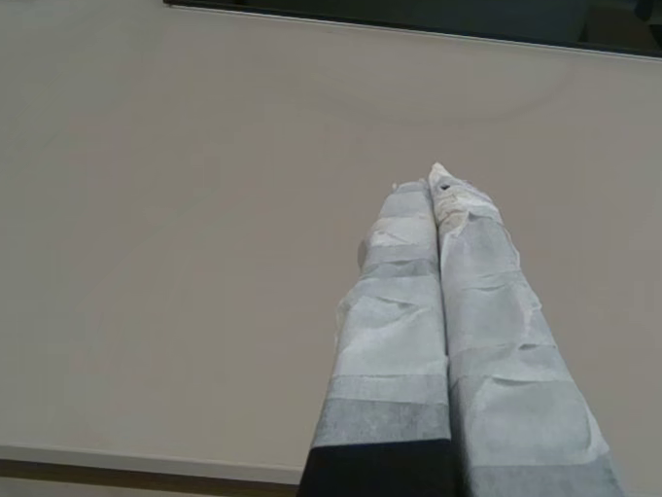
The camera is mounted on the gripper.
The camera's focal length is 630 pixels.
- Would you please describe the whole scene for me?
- Two gripper fingers wrapped in whitish strips reach in from the bottom of the view over a plain, pale surface. A dark, glossy panel or object runs along the top edge, and the pale surface has a visible edge near the bottom left. The surface is otherwise empty.
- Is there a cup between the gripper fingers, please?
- No, there isn't a cup there.
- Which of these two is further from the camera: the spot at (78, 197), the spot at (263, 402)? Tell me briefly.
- The spot at (78, 197) is further away.
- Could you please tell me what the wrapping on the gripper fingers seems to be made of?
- It seems to be made of overlapping strips of whitish tape.
